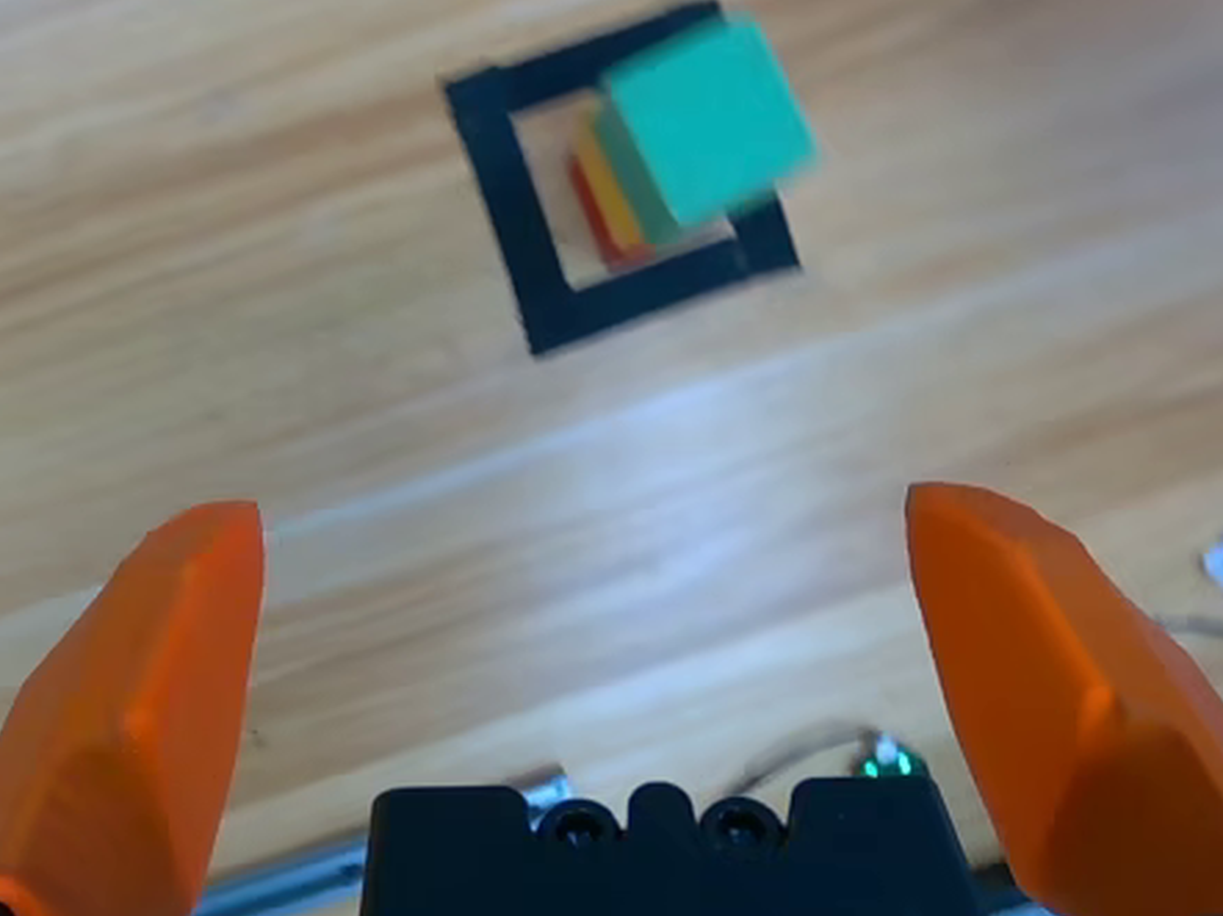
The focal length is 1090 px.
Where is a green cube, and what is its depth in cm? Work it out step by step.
Position in the image: (704, 131)
Opposite edges: (616, 167), (786, 86)
Apparent span = √((786 - 616)² + (167 - 86)²) = 188 px
True span ≈ 5.1 cm
Depth = focal length × true span / apparent span = 1090 × 5.1 / 188 = 29.6 cm
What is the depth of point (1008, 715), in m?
0.11
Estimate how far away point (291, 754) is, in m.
0.39
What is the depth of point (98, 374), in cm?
38.2
